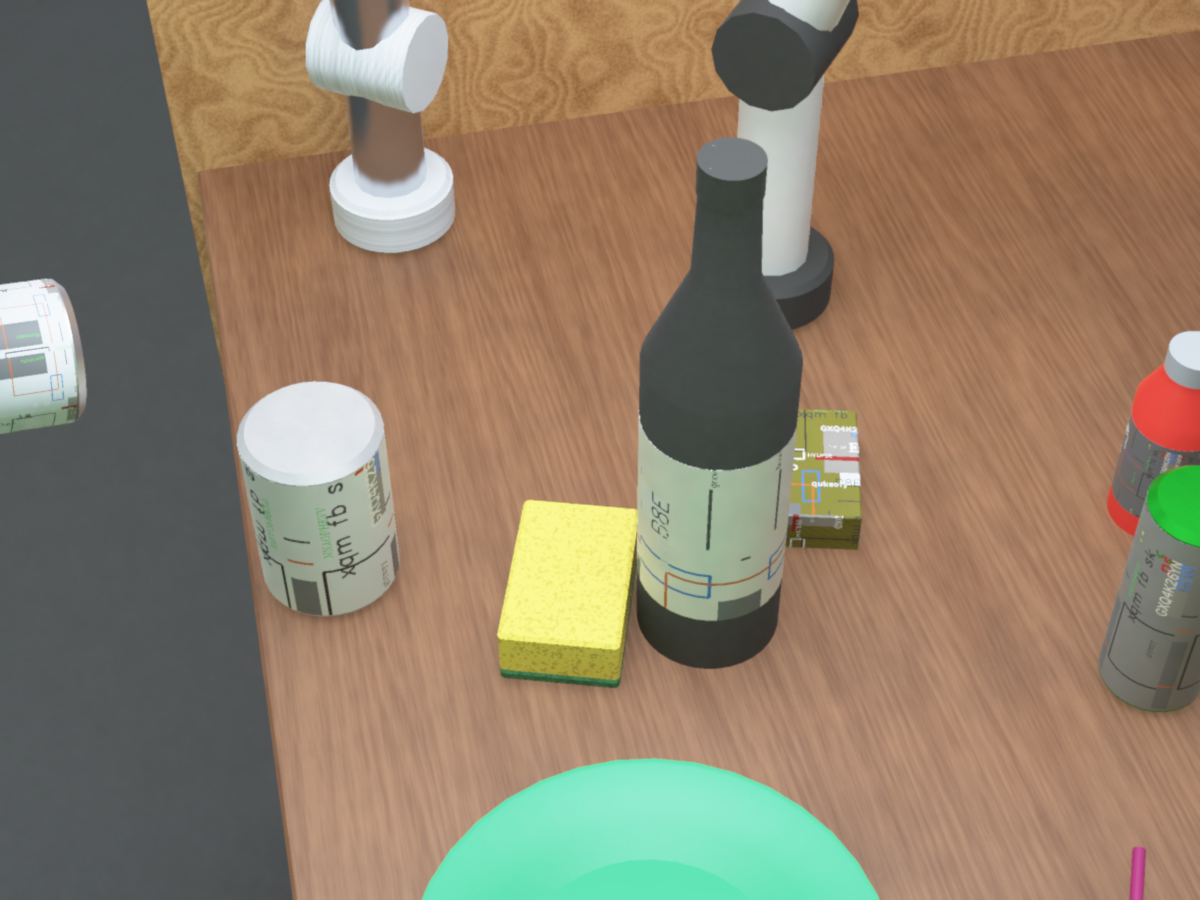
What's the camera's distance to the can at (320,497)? 0.946 metres
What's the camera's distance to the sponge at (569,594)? 0.981 metres
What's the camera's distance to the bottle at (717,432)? 0.865 metres
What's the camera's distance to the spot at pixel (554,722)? 0.967 metres
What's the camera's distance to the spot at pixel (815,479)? 1.048 metres
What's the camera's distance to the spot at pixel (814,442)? 1.068 metres
